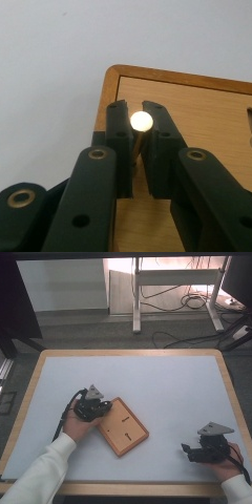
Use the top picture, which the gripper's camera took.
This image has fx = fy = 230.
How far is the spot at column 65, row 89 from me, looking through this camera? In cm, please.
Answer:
17.3 cm
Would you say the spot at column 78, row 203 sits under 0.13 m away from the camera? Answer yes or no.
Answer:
Yes
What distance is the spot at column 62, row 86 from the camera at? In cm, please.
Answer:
17.4 cm
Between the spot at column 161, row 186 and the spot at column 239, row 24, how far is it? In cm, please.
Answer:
19.4 cm
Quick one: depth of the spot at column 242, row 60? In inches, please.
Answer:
7.5 in
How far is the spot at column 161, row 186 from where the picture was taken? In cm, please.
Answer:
8.8 cm
